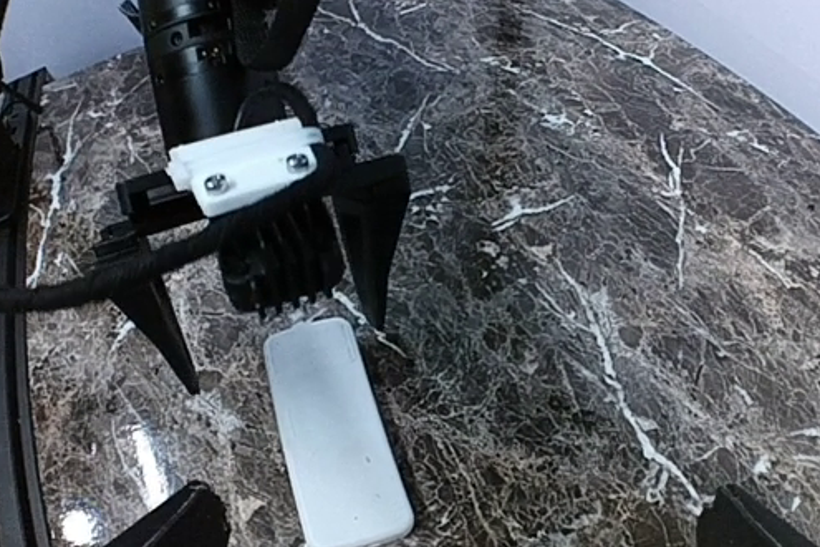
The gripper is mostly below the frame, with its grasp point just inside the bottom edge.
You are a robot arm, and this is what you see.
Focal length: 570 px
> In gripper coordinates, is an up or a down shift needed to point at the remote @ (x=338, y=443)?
Down
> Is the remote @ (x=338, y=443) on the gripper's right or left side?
Left
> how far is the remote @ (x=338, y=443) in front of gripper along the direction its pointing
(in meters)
~0.137 meters
